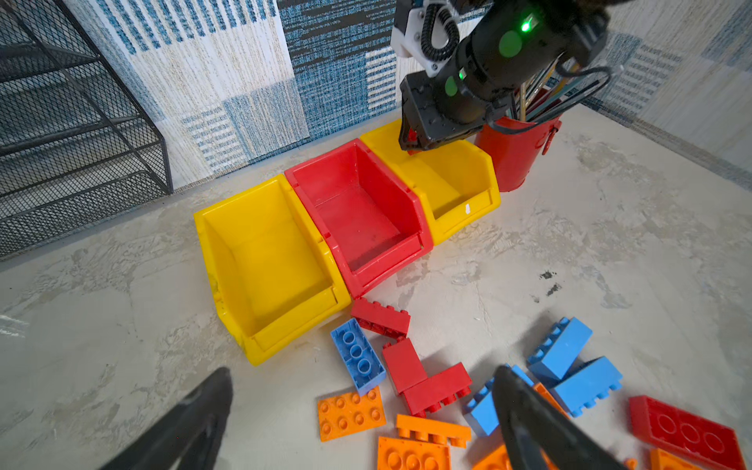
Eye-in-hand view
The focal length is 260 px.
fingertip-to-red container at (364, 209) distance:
32.2 centimetres
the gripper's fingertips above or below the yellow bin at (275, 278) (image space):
below
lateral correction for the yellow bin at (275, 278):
left
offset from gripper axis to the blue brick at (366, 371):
right: 0.8 centimetres; down: 15.6 centimetres
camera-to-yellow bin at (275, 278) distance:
35.3 centimetres
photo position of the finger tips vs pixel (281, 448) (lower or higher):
higher
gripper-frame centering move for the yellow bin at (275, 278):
left: 11.1 centimetres; down: 12.8 centimetres
